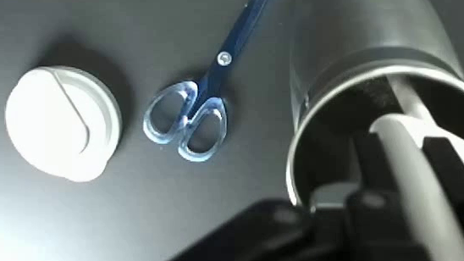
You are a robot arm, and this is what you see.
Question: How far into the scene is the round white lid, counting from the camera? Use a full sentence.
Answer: The camera's distance to the round white lid comes out to 0.473m.

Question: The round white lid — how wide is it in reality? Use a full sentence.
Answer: From the image, the width of the round white lid is estimated at 0.087m.

